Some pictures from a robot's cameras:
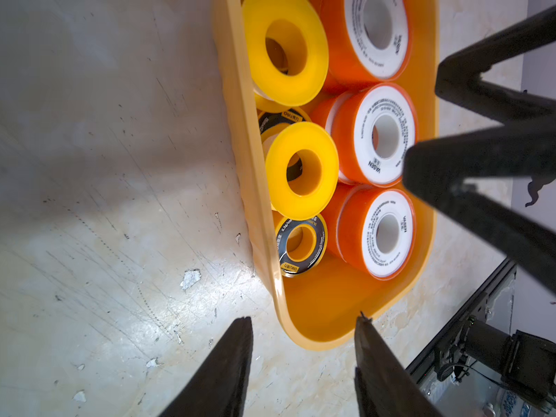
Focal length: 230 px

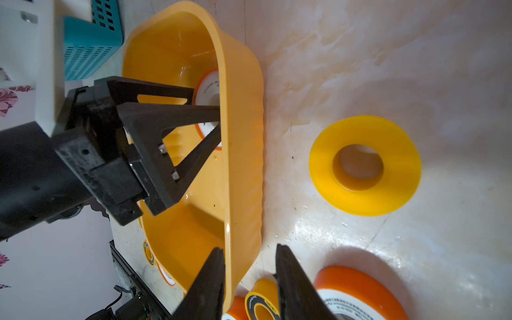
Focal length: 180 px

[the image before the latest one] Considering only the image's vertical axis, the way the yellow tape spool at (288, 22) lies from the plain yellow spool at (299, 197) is up.
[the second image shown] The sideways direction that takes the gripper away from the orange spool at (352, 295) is left.
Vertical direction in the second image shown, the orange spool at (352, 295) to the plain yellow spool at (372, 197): up.
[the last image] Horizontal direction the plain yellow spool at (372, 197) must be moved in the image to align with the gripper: left.
